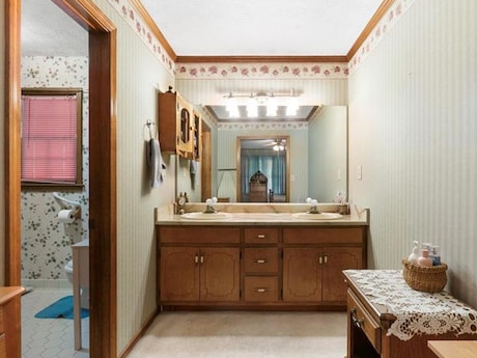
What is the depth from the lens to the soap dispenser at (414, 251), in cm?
149.5
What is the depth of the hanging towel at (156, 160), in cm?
240.4
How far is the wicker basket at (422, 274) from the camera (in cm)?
140.0
